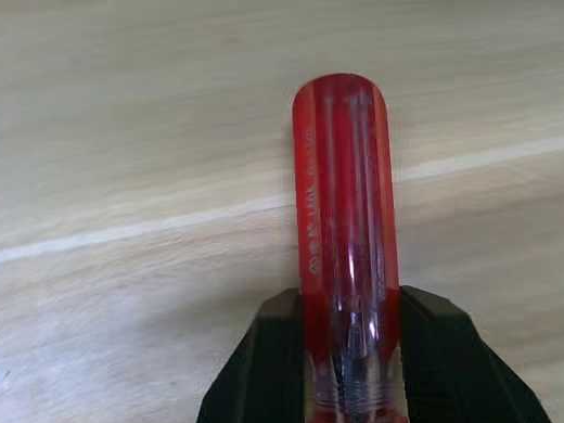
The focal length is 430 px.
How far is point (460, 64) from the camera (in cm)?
12.4
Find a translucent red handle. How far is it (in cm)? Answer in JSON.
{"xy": [348, 259], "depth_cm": 9.2}
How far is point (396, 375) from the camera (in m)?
0.096
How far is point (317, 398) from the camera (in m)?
0.094
